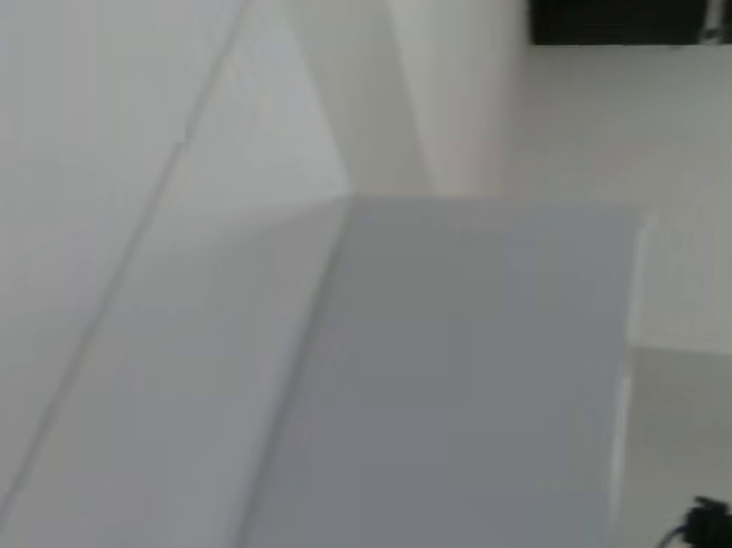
How far apart, point to point, are the spot at pixel column 333, row 81 and the spot at pixel column 361, row 8?
A: 1.6 inches
B: 14.2 inches
C: 3.3 inches
D: 6.8 inches
D
Measure how far the spot at pixel column 118, row 540 and the spot at pixel column 478, row 219 are from each other.
A: 50.2 inches
B: 24.7 inches
C: 101.9 inches
D: 12.2 inches
B
Taking depth into account, what's the distance between the spot at pixel column 10, row 228 and the spot at pixel column 337, row 185?
A: 36.3 inches
B: 24.5 inches
C: 53.6 inches
B
